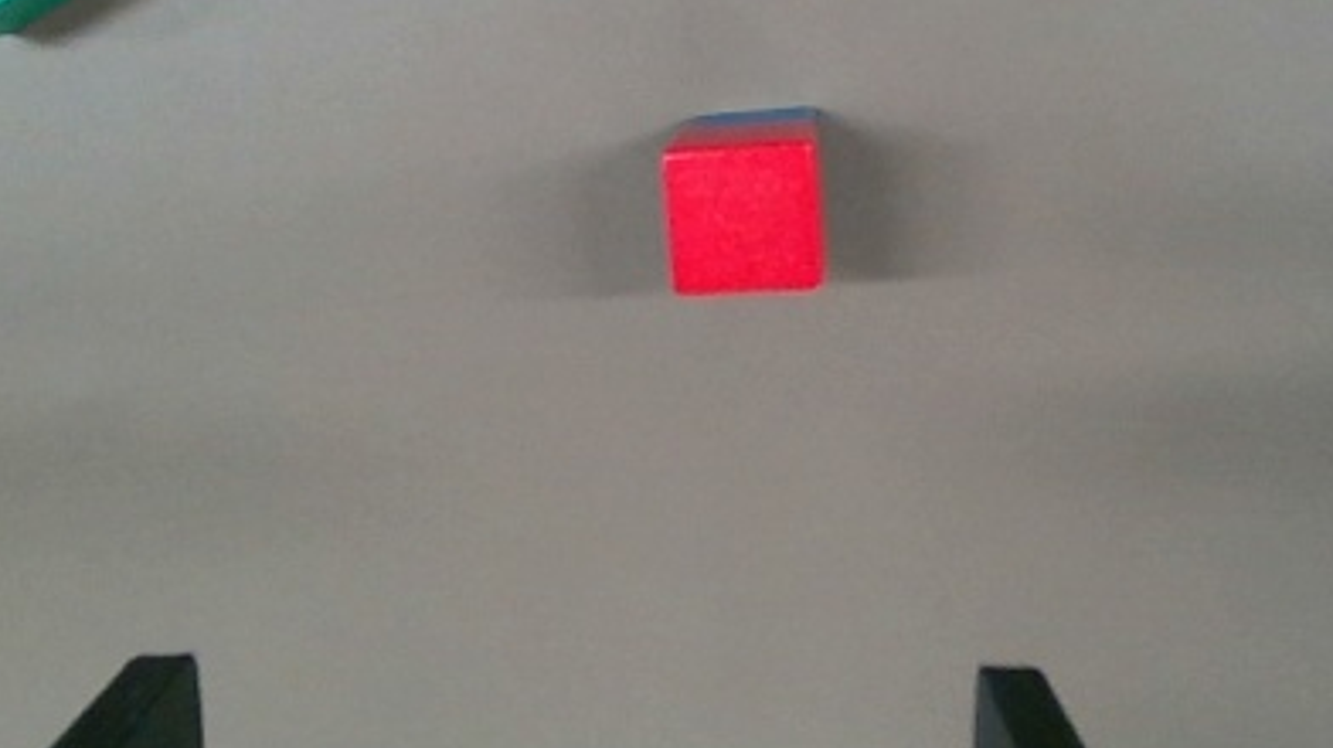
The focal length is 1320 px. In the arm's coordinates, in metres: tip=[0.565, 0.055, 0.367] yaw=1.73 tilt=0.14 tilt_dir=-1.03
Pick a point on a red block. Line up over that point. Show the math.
Red block: at (743, 178)
Spot straight below the gripper: (754, 264)
Gap right in the image ≈ -0.003 m
Gap up in the image ≈ 0.029 m
Image right, in the arm's axes = (cos(yaw), sin(yaw)) = (cos(1.73), sin(1.73)) = (-0.159, 0.987)
Image up, in the arm's axes = (-sin(yaw), cos(yaw)) = (-0.987, -0.159)
Move = gap right × image right + gap up × image up = -0.003 × (-0.159, 0.987) + 0.029 × (-0.987, -0.159) = (-0.028, -0.008) m
New position = tip + move = (0.565, 0.055) + (-0.028, -0.008) = (0.537, 0.047) m
Length of the move = √((-0.028)² + (-0.008)²) = 0.029 m
Already lined up (within 0.02 m)? 0.029 ≥ 0.02, so no
